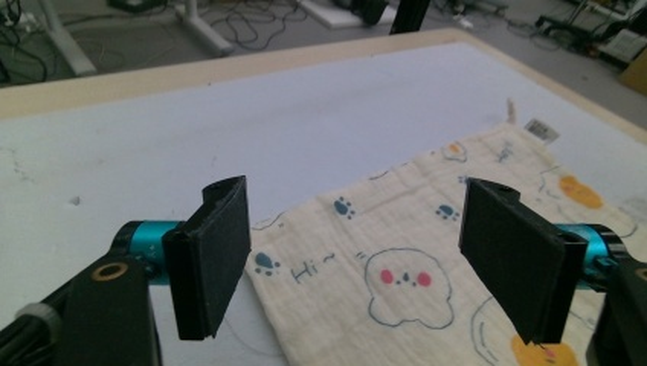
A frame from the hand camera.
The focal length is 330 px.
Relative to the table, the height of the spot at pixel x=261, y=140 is 0.0 cm.
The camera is 16.6 cm above the table.
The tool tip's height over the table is 8.4 cm.
